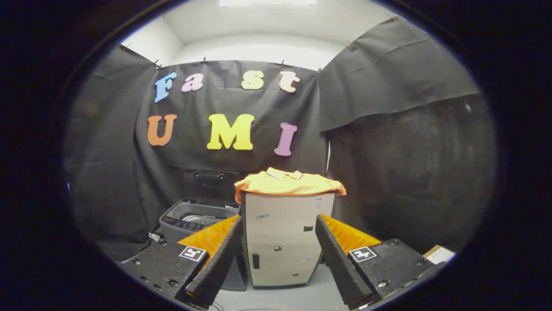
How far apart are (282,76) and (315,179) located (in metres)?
1.15

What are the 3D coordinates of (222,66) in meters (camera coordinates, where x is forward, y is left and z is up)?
(1.046, 0.513, 0.964)

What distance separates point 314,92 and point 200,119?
104.8 centimetres

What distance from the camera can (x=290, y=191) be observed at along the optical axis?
500 mm

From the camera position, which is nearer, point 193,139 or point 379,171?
point 379,171

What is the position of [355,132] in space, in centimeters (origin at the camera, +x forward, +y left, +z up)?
(81.5, -50.1, 17.2)

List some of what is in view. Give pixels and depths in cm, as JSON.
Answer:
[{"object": "washing machine", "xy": [195, 219], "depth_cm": 67.1}, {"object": "orange clothes", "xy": [287, 182], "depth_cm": 56.1}, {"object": "pale cabinet", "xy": [285, 239], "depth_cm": 53.4}]

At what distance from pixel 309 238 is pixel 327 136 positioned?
894mm

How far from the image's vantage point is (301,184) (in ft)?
1.75

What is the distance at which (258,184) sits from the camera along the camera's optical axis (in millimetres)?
533

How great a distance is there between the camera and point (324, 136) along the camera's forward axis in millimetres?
1147

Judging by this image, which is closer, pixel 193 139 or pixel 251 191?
pixel 251 191

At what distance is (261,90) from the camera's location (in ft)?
3.76

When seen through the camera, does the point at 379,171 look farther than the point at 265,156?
No

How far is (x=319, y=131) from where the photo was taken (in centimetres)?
116.3

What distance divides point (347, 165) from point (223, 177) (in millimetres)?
790

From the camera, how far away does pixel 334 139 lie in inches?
41.39

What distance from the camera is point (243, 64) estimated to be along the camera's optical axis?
1.09 m
